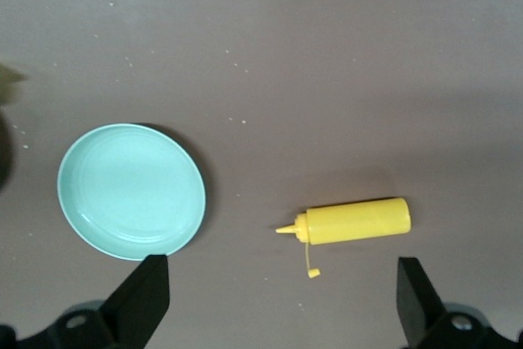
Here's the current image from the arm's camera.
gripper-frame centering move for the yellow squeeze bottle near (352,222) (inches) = right by 2.6, down by 4.4
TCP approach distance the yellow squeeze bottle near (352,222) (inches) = 13.5
